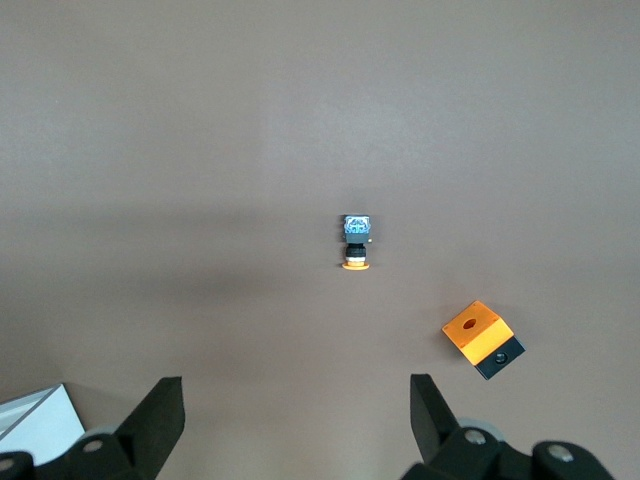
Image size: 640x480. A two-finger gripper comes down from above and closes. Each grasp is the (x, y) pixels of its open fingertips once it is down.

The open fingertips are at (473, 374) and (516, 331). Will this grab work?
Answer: Yes

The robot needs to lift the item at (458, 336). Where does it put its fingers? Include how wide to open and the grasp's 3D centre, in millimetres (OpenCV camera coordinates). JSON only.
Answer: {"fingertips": [[460, 361], [509, 322]], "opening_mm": 90, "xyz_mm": [237, 146, 561]}

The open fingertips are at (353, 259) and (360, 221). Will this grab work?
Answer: No

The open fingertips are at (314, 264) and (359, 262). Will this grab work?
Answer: No

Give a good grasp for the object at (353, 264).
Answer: [[336, 239], [376, 241]]

